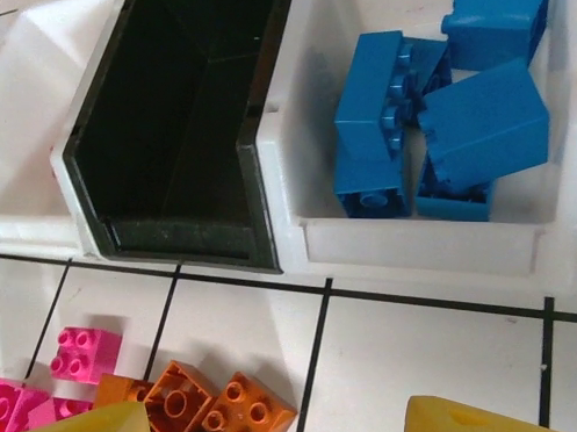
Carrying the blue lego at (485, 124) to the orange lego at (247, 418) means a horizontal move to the left in the frame.
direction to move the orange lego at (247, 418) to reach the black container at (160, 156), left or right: left
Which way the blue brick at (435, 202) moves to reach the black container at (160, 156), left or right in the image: left.
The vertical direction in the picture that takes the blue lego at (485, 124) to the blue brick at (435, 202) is down.
